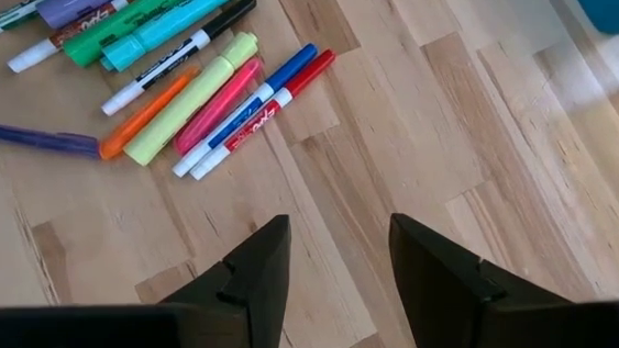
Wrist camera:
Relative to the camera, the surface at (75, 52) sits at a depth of 243 mm.
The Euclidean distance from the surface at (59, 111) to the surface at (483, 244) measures 326 mm.
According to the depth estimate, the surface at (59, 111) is 249 mm from the camera.
